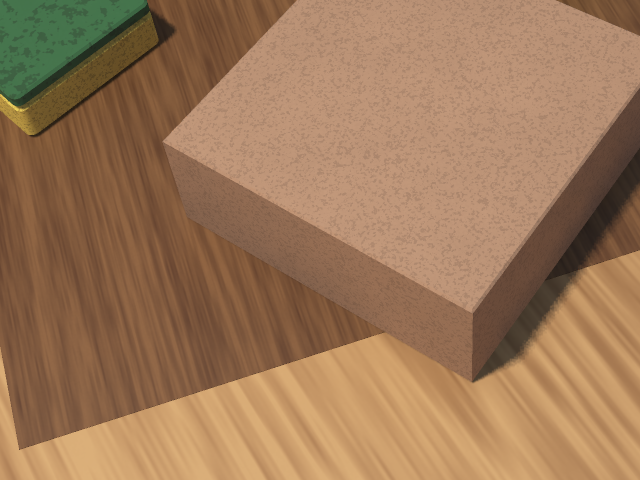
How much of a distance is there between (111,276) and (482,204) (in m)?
0.136

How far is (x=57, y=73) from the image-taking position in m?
0.458

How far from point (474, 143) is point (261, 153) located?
0.068 metres

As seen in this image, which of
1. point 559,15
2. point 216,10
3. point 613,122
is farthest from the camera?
point 216,10

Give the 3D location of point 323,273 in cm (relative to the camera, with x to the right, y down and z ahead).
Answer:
(0.1, 1.1, 40.4)

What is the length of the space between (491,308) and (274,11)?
0.592 feet

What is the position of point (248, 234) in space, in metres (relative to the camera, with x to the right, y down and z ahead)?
(-0.024, -0.002, 0.419)

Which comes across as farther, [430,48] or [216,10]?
[216,10]

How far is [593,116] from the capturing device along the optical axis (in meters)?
0.393

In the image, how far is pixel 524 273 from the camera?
38.6cm

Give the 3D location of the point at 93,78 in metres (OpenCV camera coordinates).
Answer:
(-0.087, -0.062, 0.473)

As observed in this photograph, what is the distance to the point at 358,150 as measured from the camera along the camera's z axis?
395 millimetres

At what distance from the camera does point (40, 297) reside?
430 mm

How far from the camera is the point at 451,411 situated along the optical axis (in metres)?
0.391

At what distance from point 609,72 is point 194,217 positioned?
0.151 meters

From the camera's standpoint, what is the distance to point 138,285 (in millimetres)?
429

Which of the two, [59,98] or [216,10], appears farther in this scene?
[216,10]

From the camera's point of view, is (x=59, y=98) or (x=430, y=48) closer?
(x=430, y=48)

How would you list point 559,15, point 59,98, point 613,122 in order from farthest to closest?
point 59,98
point 559,15
point 613,122

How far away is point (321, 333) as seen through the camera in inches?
16.18

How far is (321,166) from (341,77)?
0.123 feet

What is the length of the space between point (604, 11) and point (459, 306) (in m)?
0.175

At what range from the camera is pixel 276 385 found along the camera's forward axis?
1.319 ft
